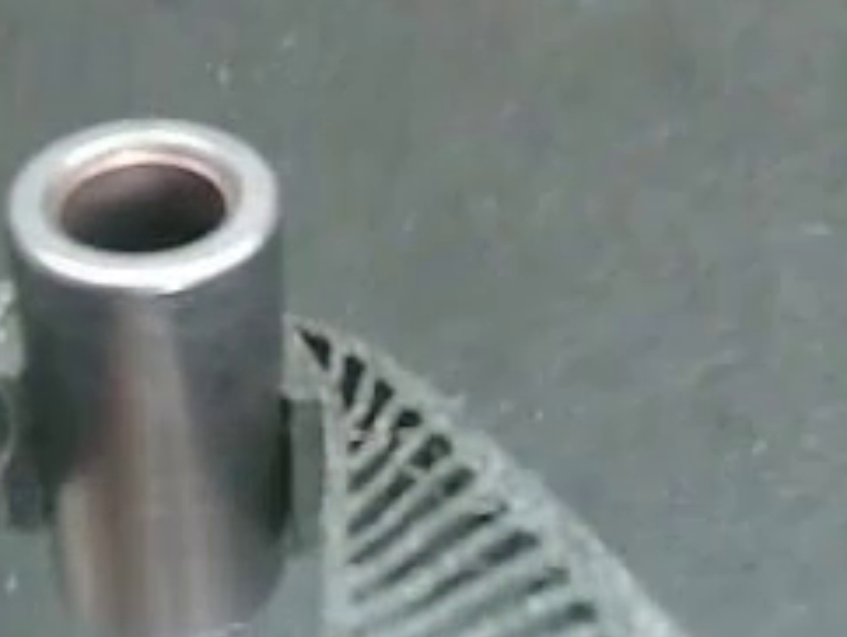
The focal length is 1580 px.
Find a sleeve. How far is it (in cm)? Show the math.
Pixel: (145, 348)
Edges: (26, 391), (281, 374)
Size in the image = √((281 − 26)² + (391 − 374)²) = 256 px
True size ≈ 1.9 cm
Distance = focal length × true size ÷ size in the image = 1580 × 1.9 ÷ 256 = 11.7 cm
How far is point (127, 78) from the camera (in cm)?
25.0
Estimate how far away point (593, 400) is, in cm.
23.0
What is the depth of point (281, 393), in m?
0.12
